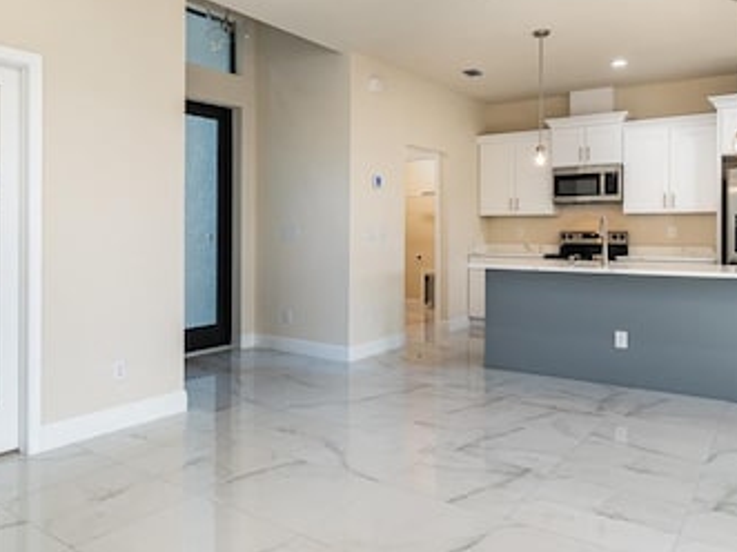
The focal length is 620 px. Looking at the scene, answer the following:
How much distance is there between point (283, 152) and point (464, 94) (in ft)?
8.73

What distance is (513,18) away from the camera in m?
4.85

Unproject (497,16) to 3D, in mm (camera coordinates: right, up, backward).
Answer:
(1009, 2052, -4806)

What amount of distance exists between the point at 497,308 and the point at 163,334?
2920mm

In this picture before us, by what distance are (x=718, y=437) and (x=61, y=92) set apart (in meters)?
4.38

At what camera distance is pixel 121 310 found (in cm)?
385

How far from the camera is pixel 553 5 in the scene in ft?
15.0

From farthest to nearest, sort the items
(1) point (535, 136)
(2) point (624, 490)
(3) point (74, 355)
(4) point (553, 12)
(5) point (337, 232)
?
(1) point (535, 136), (5) point (337, 232), (4) point (553, 12), (3) point (74, 355), (2) point (624, 490)

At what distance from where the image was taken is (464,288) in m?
7.83

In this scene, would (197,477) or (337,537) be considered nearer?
(337,537)

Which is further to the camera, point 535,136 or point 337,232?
point 535,136

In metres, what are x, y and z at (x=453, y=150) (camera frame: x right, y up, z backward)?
(1.02, 1.55, -7.52)

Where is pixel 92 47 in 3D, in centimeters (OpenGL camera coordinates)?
(-166, 137, -356)

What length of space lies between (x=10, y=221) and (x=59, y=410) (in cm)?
112

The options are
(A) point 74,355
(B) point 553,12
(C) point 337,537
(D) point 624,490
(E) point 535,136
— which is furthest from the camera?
(E) point 535,136

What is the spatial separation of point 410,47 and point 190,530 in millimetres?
4566

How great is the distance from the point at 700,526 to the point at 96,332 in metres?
3.29

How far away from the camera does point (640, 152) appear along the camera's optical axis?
6.97 m

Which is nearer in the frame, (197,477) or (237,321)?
(197,477)

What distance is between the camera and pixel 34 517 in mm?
2699

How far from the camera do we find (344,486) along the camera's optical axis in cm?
307

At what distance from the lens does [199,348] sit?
627cm

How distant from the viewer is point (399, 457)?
348 cm
